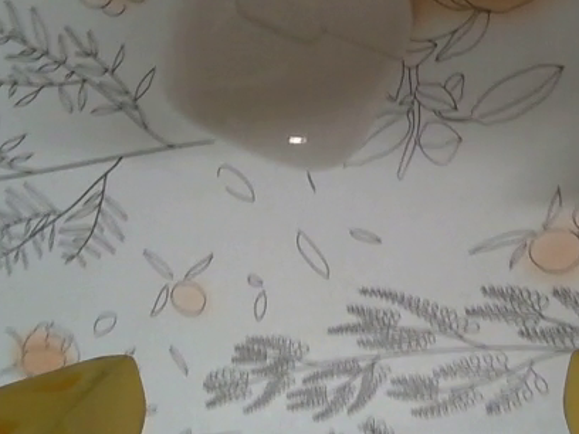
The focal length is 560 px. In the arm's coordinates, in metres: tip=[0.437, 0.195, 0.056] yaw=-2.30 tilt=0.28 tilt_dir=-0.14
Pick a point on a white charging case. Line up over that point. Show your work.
White charging case: at (294, 31)
Spot straight below the gripper: (378, 282)
Gap right in the picture: about -0.017 m
Gap up in the picture: about 0.058 m
Picture right, in the arm's axes = (cos(yaw), sin(yaw)) = (cos(-2.30), sin(-2.30)) = (-0.666, -0.746)
Picture up, in the arm's axes = (-sin(yaw), cos(yaw)) = (0.746, -0.666)
Move = gap right * picture right + gap up * picture up = -0.017 * (-0.666, -0.746) + 0.058 * (0.746, -0.666) = (0.055, -0.026) m
Target = tip + move = (0.437, 0.195) + (0.055, -0.026) = (0.492, 0.169) m
Length of the move = sqrt(0.055^2 + (-0.026)^2) = 0.061 m
Already lined up (within 0.02 m)? 0.061 >= 0.02, so no
